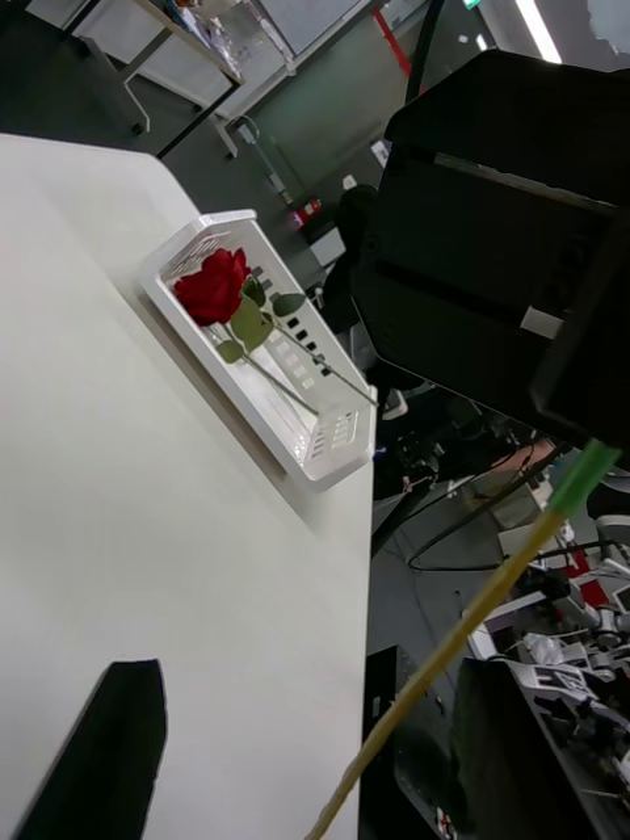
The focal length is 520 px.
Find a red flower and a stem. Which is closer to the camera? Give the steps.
Red flower: pixel (219, 281), depth: about 65.4 cm
Stem: pixel (307, 351), depth: about 86.2 cm
Comparison: 65.4 < 86.2
Answer: red flower
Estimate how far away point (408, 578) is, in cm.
309.6
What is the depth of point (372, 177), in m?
5.425
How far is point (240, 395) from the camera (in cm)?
64.0
